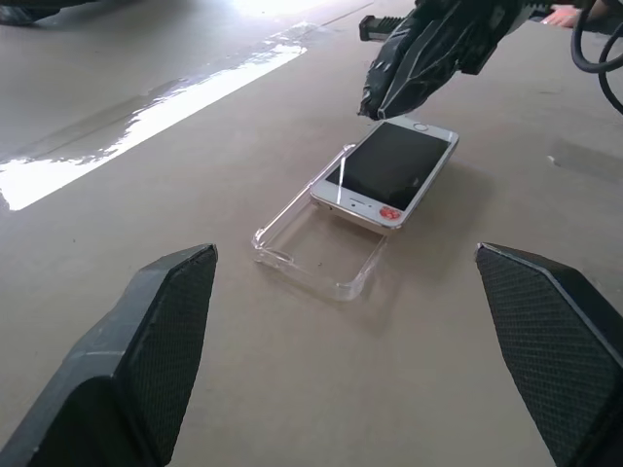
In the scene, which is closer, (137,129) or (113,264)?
(113,264)

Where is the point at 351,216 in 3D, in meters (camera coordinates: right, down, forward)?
(0.021, -0.010, 0.204)

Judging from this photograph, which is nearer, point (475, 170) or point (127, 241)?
point (127, 241)

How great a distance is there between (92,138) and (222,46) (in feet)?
0.61

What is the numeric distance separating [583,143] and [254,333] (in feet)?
0.95

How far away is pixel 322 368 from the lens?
0.15m

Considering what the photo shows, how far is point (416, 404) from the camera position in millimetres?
143

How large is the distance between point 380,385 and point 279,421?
0.133 ft

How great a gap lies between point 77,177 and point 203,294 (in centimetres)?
18.1

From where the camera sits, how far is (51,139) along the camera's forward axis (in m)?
0.25

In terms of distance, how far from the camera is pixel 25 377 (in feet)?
0.46

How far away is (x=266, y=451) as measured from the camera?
127 millimetres

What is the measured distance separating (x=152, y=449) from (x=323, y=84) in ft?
1.06

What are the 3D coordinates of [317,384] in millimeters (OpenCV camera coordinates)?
(2, 58, 147)

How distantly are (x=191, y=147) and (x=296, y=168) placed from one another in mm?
72

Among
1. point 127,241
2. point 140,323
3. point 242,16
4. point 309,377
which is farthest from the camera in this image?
point 242,16

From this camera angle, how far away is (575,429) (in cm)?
6.4

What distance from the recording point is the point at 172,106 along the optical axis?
0.964 ft

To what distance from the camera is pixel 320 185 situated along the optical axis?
0.22 meters

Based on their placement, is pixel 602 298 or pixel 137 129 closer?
pixel 602 298

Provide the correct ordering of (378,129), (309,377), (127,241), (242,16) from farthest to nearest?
(242,16)
(378,129)
(127,241)
(309,377)

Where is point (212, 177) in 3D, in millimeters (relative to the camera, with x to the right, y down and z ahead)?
(-61, -35, 236)

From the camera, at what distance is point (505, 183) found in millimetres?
255
